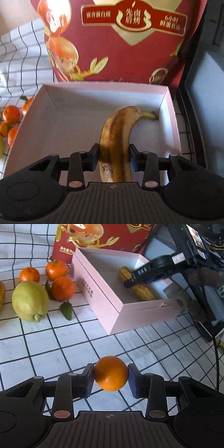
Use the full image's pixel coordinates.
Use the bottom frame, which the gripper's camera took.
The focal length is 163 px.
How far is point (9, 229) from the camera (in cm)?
28.6
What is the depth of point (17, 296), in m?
0.200
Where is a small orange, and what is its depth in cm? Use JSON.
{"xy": [110, 373], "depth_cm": 13.2}
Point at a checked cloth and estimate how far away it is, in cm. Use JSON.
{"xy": [22, 358], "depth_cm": 19.4}
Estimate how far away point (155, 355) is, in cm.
27.4
